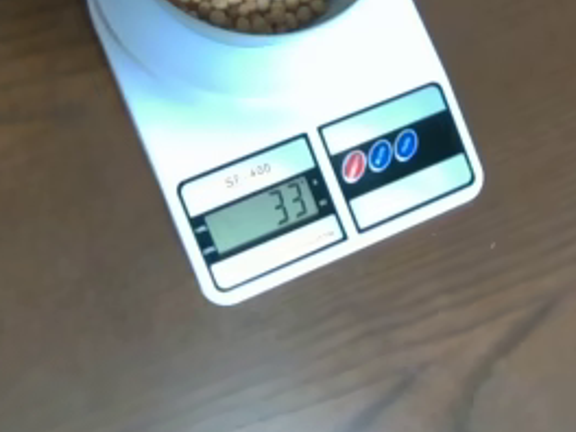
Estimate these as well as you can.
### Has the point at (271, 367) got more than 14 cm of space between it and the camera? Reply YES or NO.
YES

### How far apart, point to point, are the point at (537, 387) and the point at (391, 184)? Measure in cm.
roughly 13.0 cm

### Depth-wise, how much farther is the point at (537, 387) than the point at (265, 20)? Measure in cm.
Roughly 5.6 cm.

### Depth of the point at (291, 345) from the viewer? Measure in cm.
That's 35.1 cm.

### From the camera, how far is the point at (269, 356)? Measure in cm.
It's roughly 34.9 cm from the lens.

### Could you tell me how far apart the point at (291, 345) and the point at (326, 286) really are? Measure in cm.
I get 3.4 cm.

